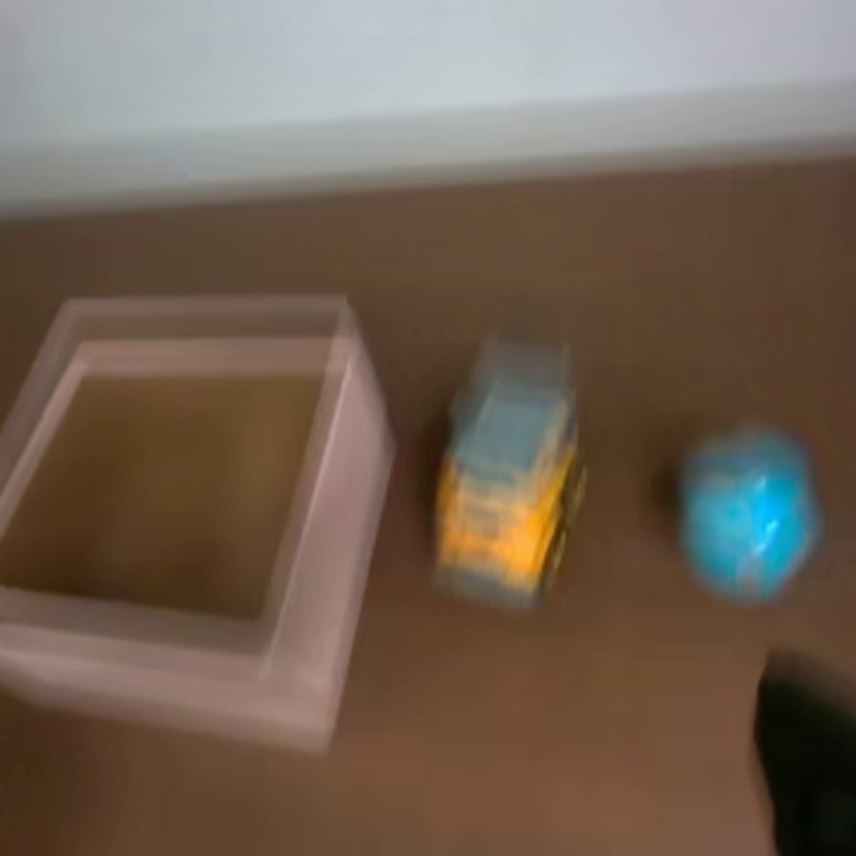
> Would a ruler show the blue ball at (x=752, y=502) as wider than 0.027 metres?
yes
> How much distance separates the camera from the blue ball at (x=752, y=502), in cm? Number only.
35.8
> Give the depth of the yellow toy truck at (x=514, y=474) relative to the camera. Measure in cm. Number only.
38.6
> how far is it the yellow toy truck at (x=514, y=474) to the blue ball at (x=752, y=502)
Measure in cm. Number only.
10.9
